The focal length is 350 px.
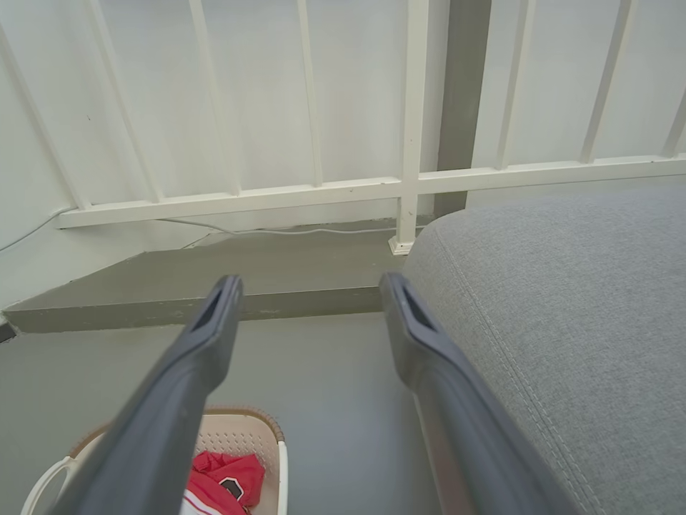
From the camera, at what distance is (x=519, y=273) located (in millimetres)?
355

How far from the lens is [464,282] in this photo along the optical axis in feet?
1.248

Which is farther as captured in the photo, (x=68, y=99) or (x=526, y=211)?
(x=68, y=99)

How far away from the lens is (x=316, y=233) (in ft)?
3.280

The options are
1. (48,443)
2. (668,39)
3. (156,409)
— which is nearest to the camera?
(156,409)

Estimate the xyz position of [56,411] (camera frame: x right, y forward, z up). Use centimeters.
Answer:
(-54.9, 59.6, -29.9)

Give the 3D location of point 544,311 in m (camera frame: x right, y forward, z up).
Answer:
(0.167, 0.309, -0.045)

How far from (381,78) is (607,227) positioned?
0.603 m

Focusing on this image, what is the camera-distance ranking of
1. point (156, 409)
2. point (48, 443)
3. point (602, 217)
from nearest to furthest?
point (156, 409), point (602, 217), point (48, 443)

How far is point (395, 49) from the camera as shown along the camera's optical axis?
790 mm

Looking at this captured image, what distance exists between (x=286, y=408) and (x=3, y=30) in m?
0.909

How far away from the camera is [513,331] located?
307 millimetres

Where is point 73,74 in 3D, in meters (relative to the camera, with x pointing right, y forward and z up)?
(-0.605, 0.698, 0.415)

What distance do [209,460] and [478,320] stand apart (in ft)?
1.332

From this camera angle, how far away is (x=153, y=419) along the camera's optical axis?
6.0 centimetres

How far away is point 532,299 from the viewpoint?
324mm

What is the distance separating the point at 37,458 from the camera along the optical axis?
51.8cm

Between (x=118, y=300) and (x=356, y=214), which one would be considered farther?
(x=356, y=214)

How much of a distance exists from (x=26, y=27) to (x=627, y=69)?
1.252 m

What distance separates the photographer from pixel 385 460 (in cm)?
52.6

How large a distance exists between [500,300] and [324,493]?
1.213ft

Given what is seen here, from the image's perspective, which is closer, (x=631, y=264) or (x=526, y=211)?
(x=631, y=264)

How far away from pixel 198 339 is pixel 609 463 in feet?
0.815
